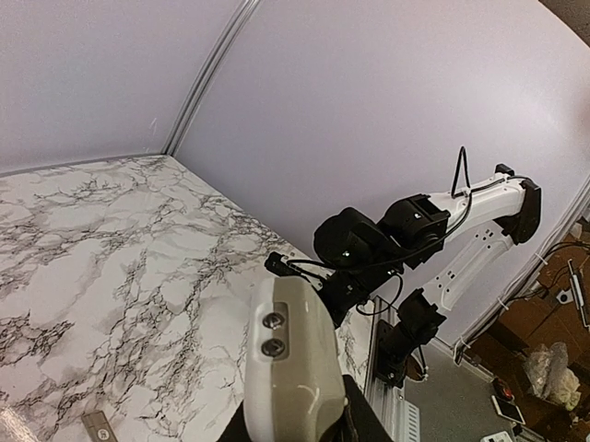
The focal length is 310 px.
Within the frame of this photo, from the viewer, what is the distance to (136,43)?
20.08 inches

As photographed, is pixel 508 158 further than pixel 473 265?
Yes

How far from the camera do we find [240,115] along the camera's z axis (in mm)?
787

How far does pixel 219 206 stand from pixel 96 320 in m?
0.47

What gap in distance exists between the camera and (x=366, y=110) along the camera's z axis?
70.1 cm

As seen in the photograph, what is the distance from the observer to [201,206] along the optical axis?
27.22 inches

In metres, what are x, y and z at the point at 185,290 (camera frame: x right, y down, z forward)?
(-0.175, 0.096, 0.447)

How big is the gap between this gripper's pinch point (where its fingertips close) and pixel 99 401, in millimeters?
275

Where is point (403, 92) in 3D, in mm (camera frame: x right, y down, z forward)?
(244, -321, 666)

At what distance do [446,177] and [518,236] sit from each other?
10.87 inches

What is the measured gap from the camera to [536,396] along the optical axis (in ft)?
4.31

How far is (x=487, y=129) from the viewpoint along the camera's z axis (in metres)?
0.63

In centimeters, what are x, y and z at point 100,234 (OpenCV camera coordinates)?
(-31.7, 1.1, 42.5)

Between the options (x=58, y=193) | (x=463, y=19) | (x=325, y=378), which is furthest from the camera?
(x=463, y=19)

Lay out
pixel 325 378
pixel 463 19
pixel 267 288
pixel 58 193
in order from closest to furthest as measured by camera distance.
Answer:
pixel 325 378 < pixel 267 288 < pixel 58 193 < pixel 463 19

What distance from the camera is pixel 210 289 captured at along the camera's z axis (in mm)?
484

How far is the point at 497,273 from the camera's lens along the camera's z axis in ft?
2.33

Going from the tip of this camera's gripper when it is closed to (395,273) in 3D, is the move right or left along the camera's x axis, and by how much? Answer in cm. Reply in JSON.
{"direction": "right", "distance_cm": 12.4}

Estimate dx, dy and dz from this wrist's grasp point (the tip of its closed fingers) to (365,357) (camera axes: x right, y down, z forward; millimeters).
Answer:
(122, 195, 456)

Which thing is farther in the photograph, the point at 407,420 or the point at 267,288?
the point at 407,420

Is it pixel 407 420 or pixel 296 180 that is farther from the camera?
pixel 296 180

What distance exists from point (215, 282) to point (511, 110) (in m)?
0.76

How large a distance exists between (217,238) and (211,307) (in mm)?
198

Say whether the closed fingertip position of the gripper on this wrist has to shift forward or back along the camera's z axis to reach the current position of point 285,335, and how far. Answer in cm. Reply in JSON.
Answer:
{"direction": "back", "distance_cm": 2.5}

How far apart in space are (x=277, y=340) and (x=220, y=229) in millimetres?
614

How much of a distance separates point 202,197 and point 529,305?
2211 mm

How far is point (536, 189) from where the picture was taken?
0.40m
